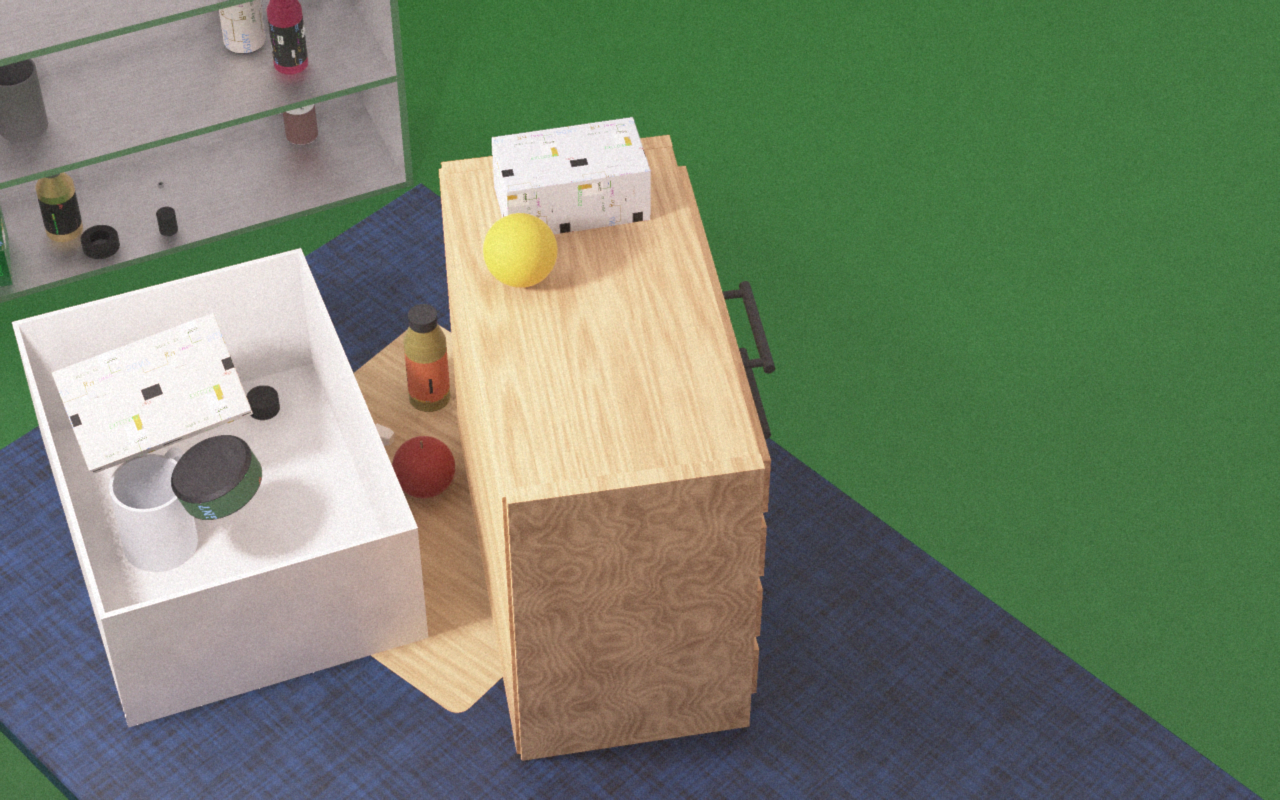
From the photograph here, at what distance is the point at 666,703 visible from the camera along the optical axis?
7.699 ft

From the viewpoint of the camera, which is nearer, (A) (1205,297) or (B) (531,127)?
(A) (1205,297)

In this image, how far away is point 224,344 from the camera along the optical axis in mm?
2472

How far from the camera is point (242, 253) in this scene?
3.981 meters

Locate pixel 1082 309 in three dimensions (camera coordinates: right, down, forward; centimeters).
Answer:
(68.8, -14.1, 390.2)

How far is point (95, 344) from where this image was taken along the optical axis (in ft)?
8.462

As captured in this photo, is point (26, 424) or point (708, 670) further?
point (26, 424)

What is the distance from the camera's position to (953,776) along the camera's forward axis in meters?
2.362

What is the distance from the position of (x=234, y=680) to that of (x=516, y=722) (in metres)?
0.283

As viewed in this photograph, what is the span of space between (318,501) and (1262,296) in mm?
1888

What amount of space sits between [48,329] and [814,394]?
4.954 feet

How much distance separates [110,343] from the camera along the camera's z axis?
2.586 meters

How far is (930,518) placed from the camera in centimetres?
361.7

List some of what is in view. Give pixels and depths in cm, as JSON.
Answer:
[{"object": "bottle", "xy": [426, 360], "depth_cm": 261.3}, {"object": "box", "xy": [574, 175], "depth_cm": 227.4}]

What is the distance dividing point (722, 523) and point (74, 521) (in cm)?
62.7

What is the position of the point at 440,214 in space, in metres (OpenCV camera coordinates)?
(-0.229, -0.213, 2.878)

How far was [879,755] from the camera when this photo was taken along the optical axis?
237.8 centimetres

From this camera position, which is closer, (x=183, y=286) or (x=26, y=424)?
(x=183, y=286)
